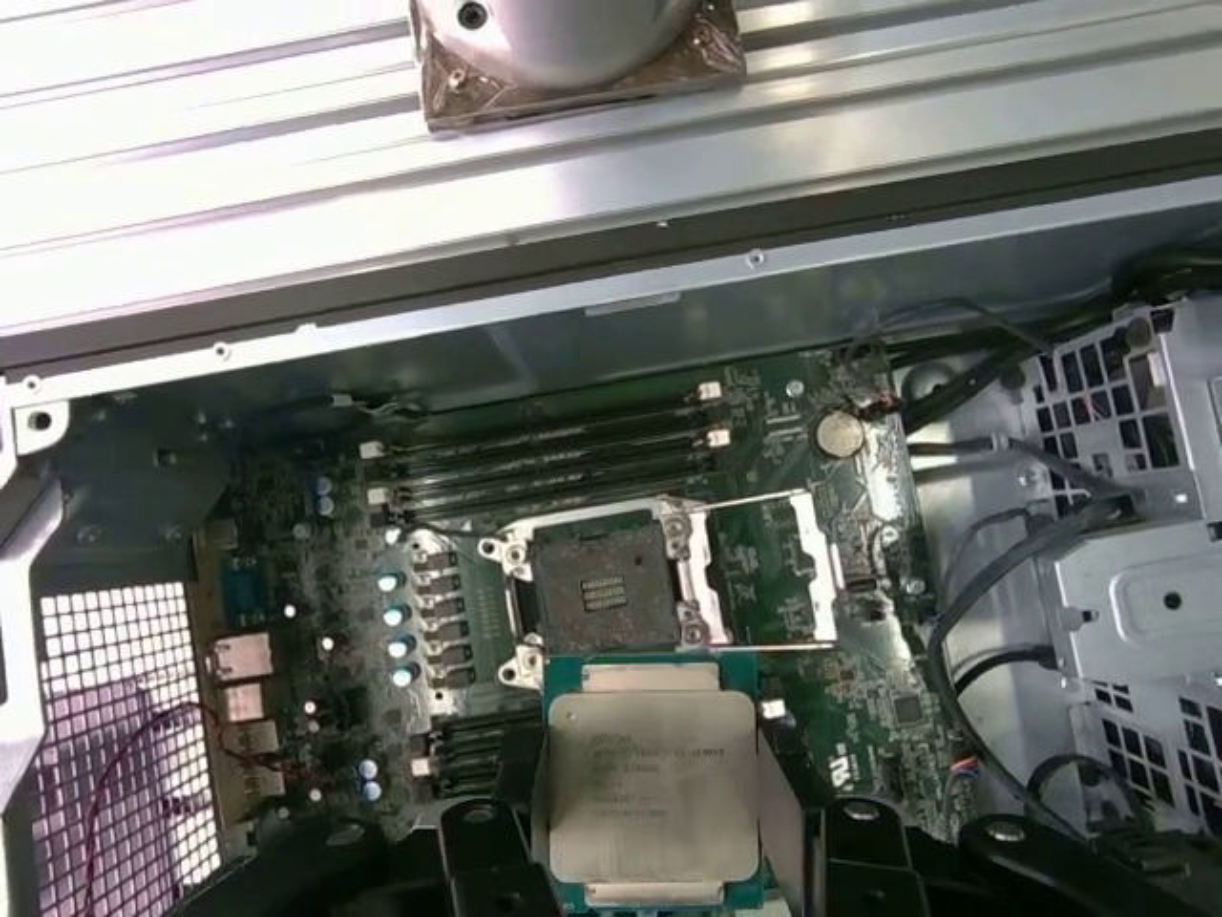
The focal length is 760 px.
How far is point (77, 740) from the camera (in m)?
0.230
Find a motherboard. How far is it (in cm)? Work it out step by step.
Pixel: (422, 562)
Endpoints: (214, 668), (931, 586)
Span in the image = sqrt((931 - 214)**2 + (668 - 586)**2) = 722 px
Real span ~ 30.3 cm
Depth = focal length * real span / span in the image = 760 * 30.3 / 722 = 31.9 cm
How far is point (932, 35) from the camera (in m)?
0.372
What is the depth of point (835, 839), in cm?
10.5
